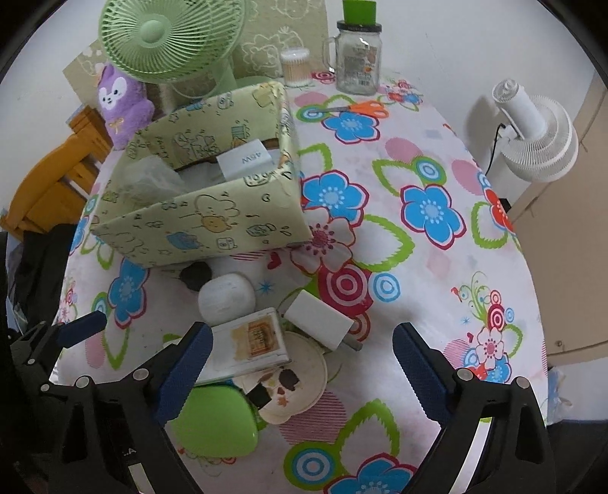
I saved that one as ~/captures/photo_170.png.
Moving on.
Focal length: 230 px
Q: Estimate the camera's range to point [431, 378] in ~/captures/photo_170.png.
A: Approximately 7.0 centimeters.
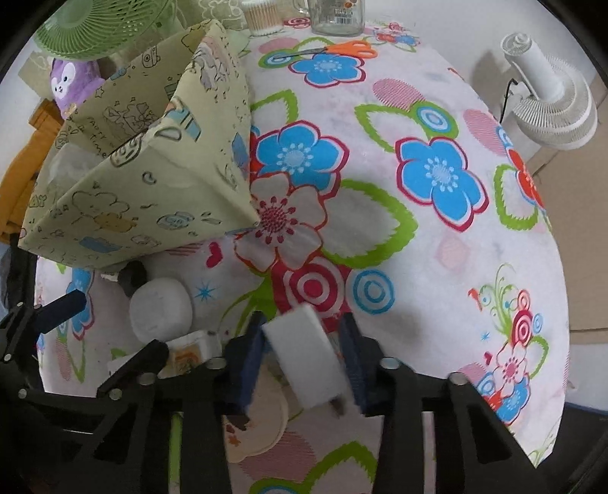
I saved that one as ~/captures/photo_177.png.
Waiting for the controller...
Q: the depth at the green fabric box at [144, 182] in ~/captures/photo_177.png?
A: Approximately 7.5 centimeters.
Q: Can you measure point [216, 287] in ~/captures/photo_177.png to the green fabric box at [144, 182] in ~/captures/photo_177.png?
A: Approximately 8.9 centimeters.
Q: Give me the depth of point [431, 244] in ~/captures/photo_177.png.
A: Approximately 13.7 centimeters.
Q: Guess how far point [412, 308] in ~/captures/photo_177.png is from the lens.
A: Approximately 13.0 centimeters.
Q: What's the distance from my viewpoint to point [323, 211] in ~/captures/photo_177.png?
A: Approximately 15.1 centimeters.
